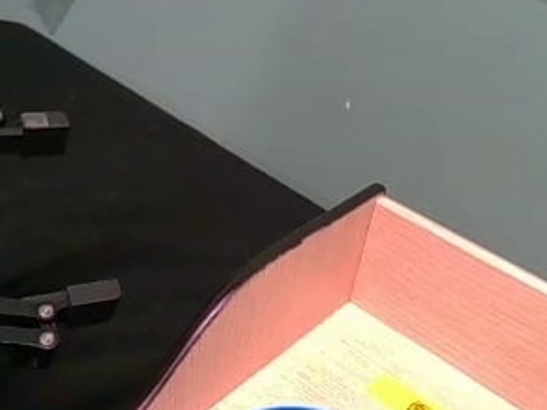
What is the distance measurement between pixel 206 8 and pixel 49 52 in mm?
205

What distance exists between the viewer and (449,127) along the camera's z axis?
0.436 m

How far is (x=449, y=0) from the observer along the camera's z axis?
0.410 meters

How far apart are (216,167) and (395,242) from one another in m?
0.286

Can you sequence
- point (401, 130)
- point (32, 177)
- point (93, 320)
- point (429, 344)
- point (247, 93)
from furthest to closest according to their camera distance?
point (247, 93) → point (32, 177) → point (401, 130) → point (429, 344) → point (93, 320)

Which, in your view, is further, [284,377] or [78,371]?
[78,371]

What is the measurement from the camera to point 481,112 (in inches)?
16.52

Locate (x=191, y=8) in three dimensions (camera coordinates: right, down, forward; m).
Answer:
(-0.061, -0.145, 0.553)

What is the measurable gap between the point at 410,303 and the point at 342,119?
0.222 m

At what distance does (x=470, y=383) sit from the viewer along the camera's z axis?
0.281 metres

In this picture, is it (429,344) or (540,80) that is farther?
(540,80)

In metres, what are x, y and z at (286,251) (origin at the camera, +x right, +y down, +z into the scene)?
(0.004, 0.016, 0.247)

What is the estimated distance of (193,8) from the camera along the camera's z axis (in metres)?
0.552

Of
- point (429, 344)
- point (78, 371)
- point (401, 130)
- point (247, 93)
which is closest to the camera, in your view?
point (429, 344)

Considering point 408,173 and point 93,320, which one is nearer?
point 93,320

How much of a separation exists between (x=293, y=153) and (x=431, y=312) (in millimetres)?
264

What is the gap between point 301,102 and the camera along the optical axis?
0.510m

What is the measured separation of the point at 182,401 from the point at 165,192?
0.295 m

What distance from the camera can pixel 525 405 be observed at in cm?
27.0

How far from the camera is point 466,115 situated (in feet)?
1.401

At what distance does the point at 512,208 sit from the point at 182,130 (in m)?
0.274

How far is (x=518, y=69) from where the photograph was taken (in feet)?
1.298

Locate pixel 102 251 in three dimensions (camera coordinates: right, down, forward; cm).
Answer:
(-10.6, 2.9, 45.2)
